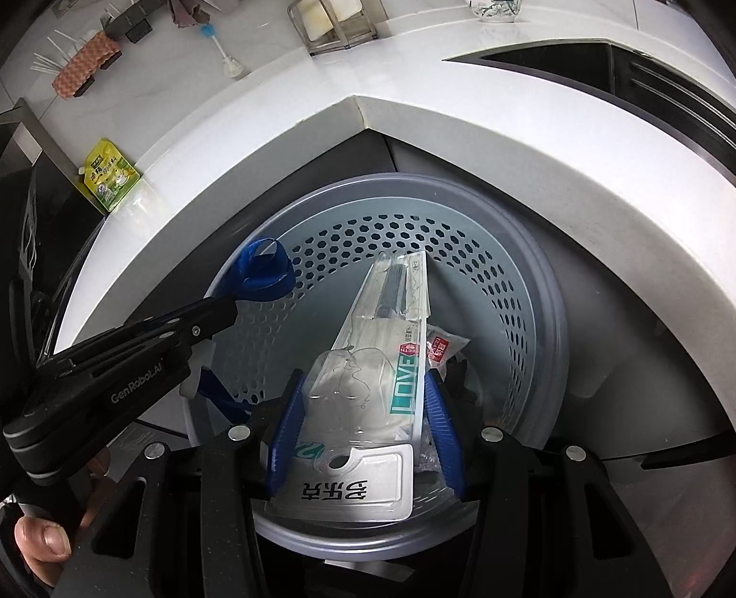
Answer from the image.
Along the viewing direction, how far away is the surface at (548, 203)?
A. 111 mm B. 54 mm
A
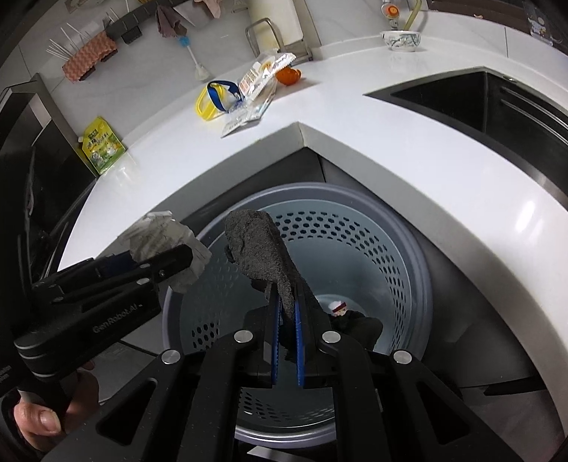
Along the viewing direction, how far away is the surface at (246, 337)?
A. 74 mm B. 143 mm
A
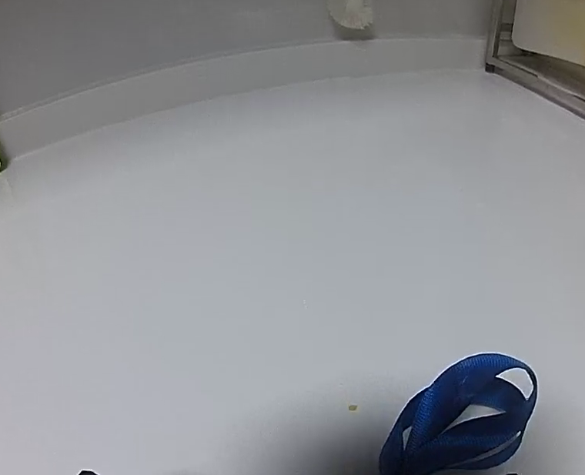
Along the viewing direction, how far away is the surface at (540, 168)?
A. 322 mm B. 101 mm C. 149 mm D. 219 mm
A
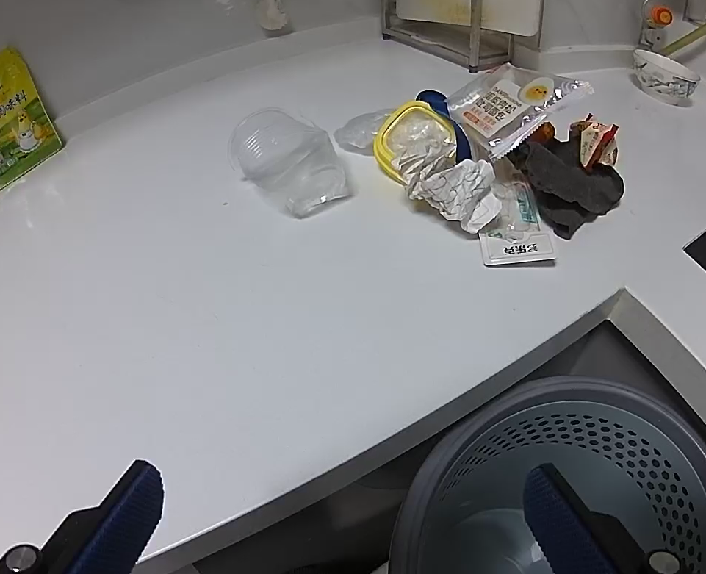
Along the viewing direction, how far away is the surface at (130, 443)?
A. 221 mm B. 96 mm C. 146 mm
A
